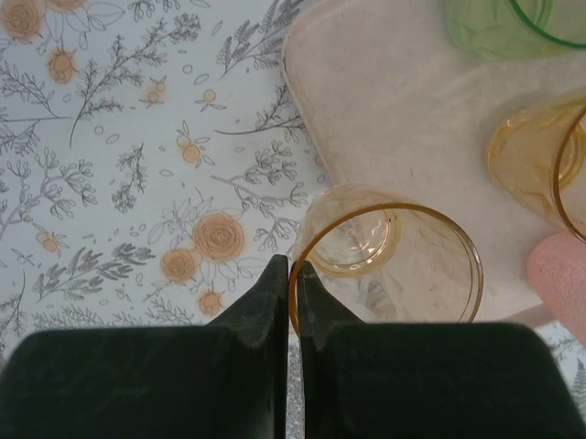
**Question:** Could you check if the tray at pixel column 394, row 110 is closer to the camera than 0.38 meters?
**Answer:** yes

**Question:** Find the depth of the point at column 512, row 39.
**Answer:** 0.168 meters

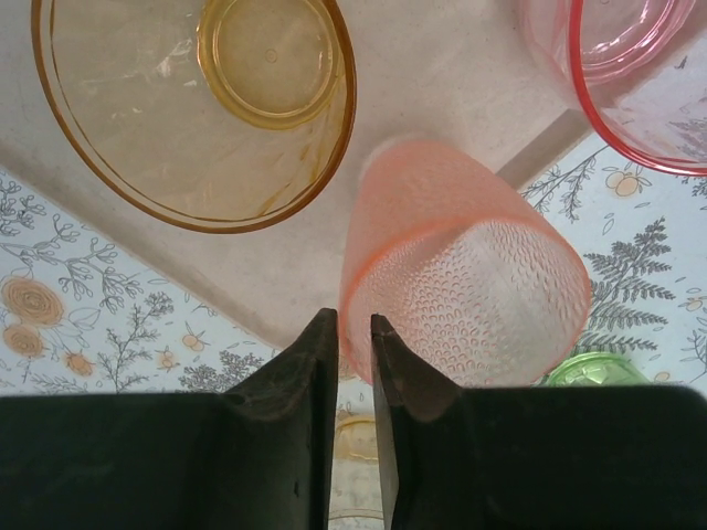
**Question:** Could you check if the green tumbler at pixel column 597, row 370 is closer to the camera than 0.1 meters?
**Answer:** no

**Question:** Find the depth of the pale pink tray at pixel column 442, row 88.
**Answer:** 0.190 meters

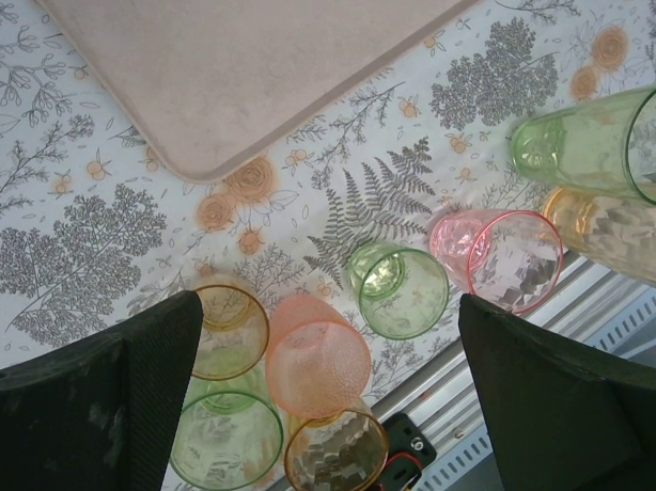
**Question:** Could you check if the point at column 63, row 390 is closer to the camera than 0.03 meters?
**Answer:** no

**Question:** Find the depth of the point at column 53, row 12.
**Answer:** 0.302 meters

